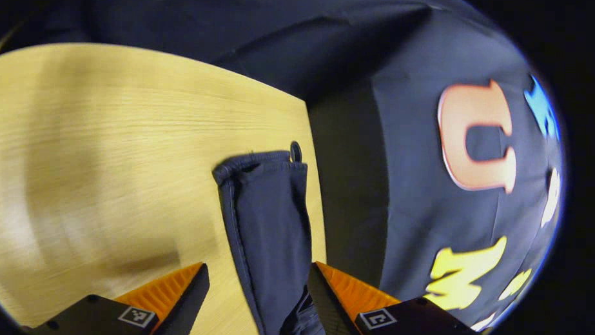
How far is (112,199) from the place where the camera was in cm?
9.8

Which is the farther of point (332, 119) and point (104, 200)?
point (332, 119)

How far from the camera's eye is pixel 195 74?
18.4 centimetres

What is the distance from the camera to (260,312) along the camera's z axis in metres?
0.218

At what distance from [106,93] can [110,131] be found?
3.7cm

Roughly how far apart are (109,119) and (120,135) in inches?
0.70

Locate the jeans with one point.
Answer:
(269, 233)

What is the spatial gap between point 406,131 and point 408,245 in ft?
1.020

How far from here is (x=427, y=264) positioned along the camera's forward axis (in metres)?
0.419

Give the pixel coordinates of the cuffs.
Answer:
(260, 164)

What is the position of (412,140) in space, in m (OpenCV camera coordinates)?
(0.257, -0.073, 0.407)

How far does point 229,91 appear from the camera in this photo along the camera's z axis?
0.237 meters

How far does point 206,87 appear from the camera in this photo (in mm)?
200

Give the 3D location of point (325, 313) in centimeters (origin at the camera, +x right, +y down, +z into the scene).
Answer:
(2.1, 9.4, 9.1)

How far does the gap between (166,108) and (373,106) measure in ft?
1.336

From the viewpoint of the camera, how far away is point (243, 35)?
378 millimetres

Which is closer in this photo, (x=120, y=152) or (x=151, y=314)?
(x=151, y=314)

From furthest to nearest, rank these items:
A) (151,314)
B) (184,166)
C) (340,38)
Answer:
(340,38) → (184,166) → (151,314)

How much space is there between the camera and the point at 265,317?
22.4 centimetres
